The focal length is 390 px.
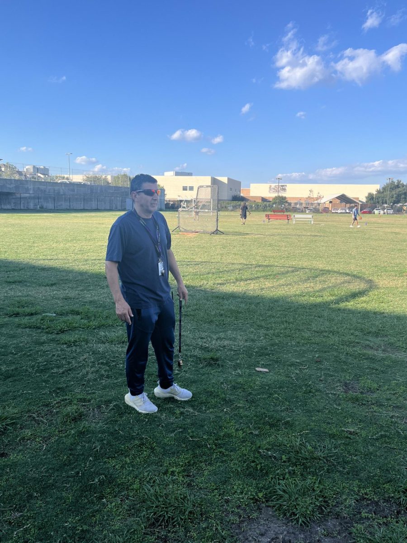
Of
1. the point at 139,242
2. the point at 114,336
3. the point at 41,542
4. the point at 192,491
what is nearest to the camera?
the point at 41,542

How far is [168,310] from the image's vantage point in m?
3.35

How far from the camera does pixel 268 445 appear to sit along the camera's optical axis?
293 centimetres

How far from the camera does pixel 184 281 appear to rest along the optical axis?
28.7 ft

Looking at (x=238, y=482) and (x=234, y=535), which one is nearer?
(x=234, y=535)

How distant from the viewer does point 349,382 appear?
4055 mm

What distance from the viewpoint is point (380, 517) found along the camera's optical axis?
2299mm

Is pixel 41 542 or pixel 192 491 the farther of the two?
pixel 192 491

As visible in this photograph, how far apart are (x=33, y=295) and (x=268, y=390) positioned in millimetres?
5227

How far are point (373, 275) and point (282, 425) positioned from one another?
7.83 metres

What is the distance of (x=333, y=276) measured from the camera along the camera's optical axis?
31.9ft

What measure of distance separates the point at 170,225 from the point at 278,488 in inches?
1063

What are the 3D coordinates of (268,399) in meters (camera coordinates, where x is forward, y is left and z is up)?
(3.67, -0.61, -1.20)

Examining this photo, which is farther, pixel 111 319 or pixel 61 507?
pixel 111 319

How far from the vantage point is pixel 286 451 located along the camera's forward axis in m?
2.87

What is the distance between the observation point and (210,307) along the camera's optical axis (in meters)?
6.83

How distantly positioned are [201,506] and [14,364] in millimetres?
2872

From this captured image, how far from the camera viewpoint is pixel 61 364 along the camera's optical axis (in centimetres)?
434

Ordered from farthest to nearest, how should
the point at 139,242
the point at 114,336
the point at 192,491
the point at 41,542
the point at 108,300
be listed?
the point at 108,300, the point at 114,336, the point at 139,242, the point at 192,491, the point at 41,542

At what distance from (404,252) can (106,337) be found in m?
13.3

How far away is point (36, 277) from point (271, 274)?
562 cm

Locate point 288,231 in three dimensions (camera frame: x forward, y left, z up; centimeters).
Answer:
(2380, -518, 242)

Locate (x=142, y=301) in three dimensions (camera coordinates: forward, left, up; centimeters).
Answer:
(320, 50, -25)
